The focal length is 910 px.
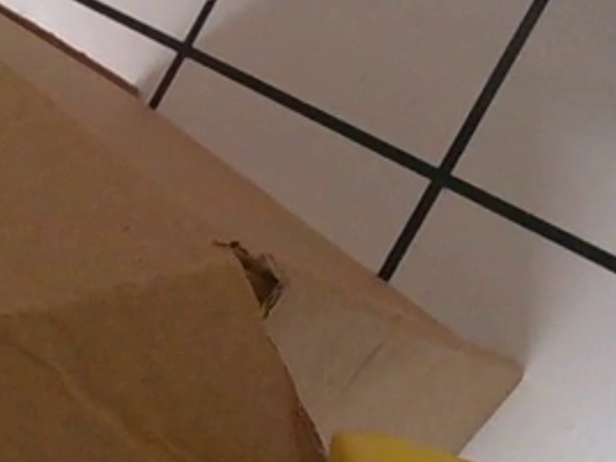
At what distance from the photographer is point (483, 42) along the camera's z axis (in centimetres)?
26.4

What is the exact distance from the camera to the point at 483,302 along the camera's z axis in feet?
0.823

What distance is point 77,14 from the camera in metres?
0.325

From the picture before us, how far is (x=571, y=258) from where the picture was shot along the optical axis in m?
0.245

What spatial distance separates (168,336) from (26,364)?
0.052 feet

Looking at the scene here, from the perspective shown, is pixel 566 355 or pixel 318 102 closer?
pixel 566 355

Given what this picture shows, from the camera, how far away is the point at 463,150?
0.261 metres

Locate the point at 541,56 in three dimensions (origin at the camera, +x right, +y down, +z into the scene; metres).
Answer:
(0.063, -0.048, 0.257)

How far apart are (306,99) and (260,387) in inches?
7.63

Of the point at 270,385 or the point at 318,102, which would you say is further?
the point at 318,102

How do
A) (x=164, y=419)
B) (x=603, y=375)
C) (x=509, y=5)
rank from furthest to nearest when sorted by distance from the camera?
1. (x=509, y=5)
2. (x=603, y=375)
3. (x=164, y=419)

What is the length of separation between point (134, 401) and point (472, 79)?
0.197 metres

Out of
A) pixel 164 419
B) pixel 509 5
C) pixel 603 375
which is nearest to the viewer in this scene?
pixel 164 419

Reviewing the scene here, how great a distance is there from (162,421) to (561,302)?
17.5cm

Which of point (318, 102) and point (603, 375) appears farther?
point (318, 102)

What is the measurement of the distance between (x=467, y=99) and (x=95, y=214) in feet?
0.600

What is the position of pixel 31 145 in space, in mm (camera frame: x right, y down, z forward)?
(-32, -10, 103)

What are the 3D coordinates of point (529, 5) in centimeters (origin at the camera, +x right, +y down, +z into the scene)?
(6.1, -6.3, 26.0)

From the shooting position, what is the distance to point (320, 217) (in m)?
0.273

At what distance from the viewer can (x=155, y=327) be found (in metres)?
0.089

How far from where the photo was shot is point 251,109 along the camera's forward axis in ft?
0.947

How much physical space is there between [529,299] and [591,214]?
27 mm

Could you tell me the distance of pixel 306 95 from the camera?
0.925 feet
